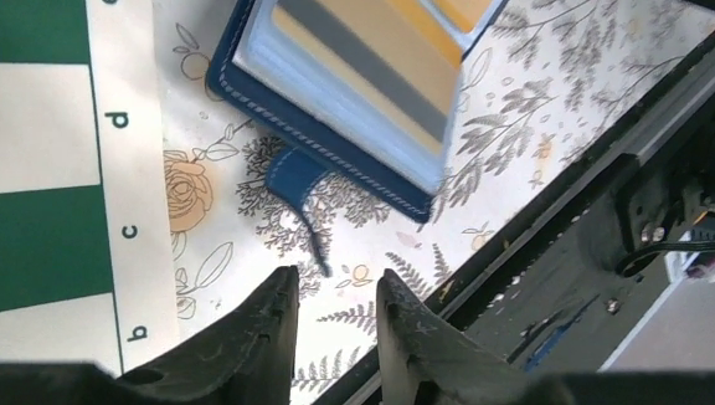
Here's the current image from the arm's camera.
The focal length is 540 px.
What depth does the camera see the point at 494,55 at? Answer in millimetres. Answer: 256 mm
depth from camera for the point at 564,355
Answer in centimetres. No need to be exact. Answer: 34 cm
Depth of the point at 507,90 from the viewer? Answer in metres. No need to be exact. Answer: 0.27 m
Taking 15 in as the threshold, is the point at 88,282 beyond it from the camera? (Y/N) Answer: N
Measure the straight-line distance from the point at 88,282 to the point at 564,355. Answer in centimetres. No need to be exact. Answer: 28 cm
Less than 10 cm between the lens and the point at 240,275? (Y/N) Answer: N
